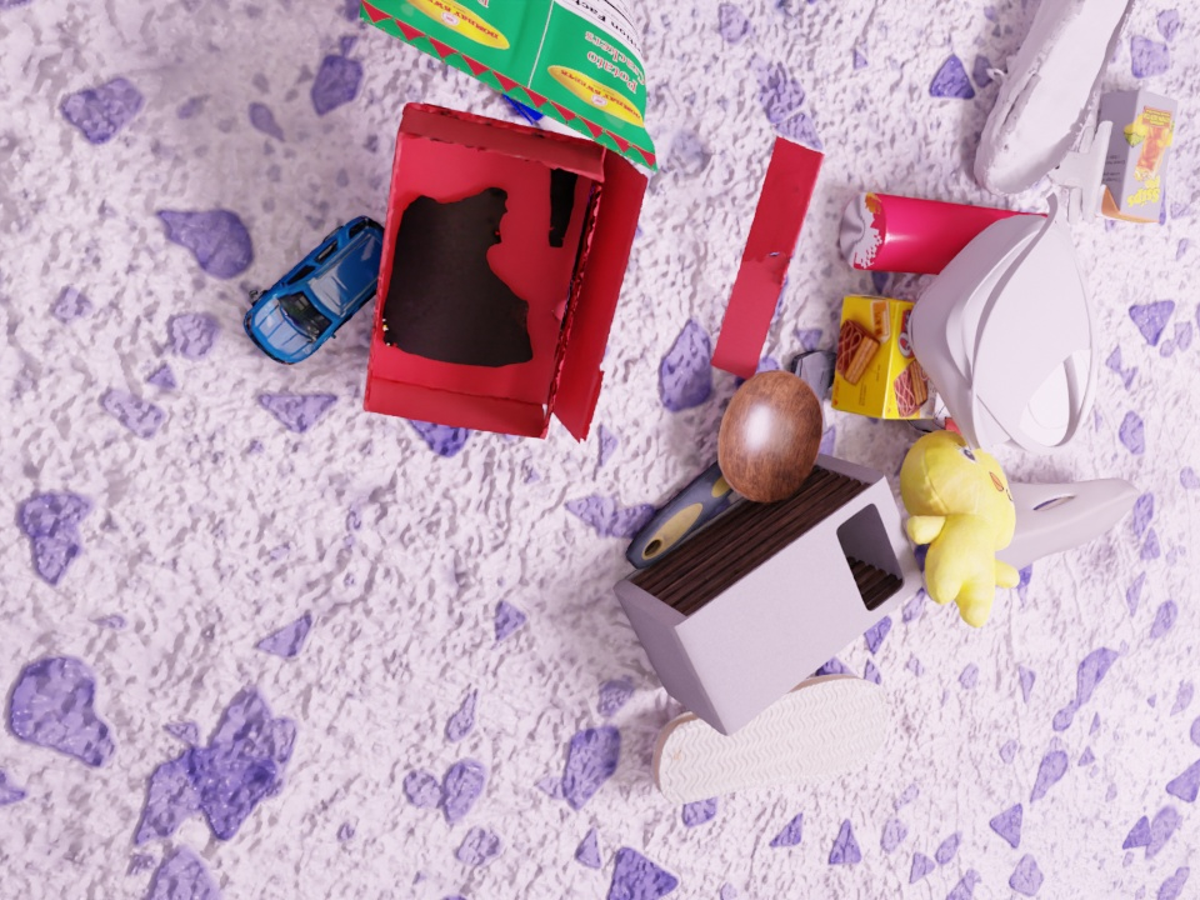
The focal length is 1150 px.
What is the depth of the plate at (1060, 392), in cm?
120.6
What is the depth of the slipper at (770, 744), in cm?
106.4
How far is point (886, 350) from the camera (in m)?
1.008
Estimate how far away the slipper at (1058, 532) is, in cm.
117.0
